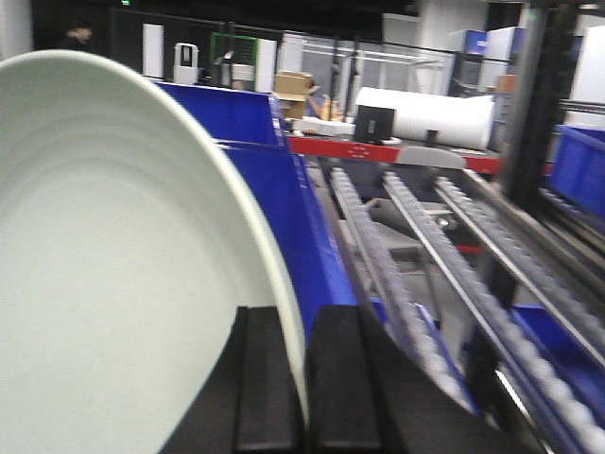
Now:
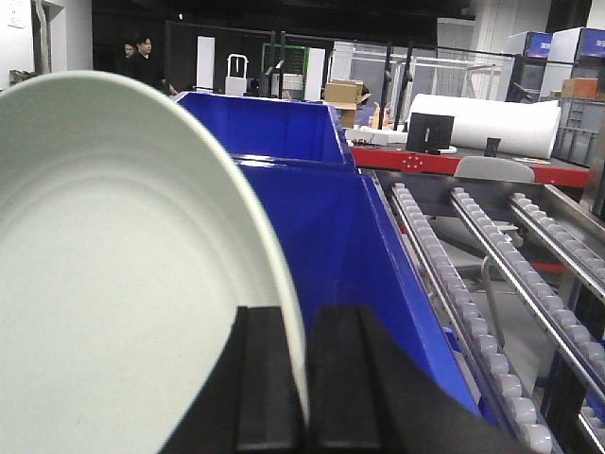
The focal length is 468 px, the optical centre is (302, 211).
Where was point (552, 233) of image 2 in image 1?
[468, 212]
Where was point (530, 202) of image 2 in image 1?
[451, 185]
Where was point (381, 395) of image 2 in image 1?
on the gripper
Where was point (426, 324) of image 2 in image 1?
hidden
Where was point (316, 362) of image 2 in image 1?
on the gripper
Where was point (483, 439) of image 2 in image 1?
on the gripper
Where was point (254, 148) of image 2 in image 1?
hidden
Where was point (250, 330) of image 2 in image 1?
on the gripper
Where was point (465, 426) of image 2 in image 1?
on the gripper
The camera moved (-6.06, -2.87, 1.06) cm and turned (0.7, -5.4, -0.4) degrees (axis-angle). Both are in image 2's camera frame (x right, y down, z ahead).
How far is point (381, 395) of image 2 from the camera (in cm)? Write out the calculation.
Same point in image 1: it moves with the camera, so can't triangulate
Depth ≈ 7.9 cm
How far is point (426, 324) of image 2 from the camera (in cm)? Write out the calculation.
Same point in image 1: hidden, so can't triangulate
Depth ≈ 33.0 cm
